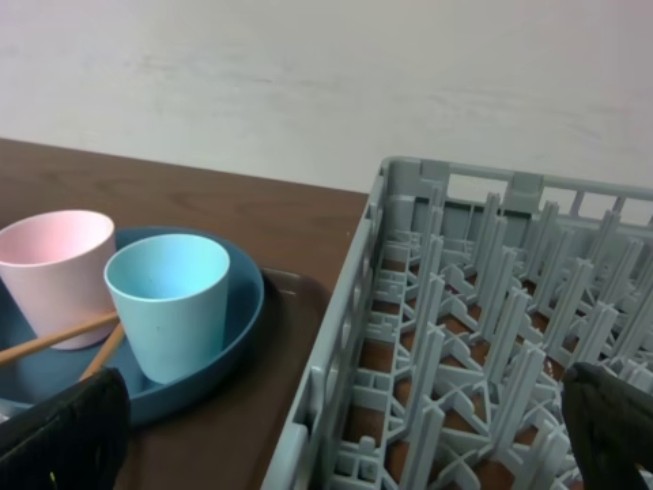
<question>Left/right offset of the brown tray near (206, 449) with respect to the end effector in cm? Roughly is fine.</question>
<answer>Left by 8 cm</answer>
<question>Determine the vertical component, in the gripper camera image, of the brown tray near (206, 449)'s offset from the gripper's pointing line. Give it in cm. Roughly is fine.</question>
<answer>Down by 15 cm</answer>
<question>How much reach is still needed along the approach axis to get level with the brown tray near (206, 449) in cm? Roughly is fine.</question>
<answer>12 cm</answer>
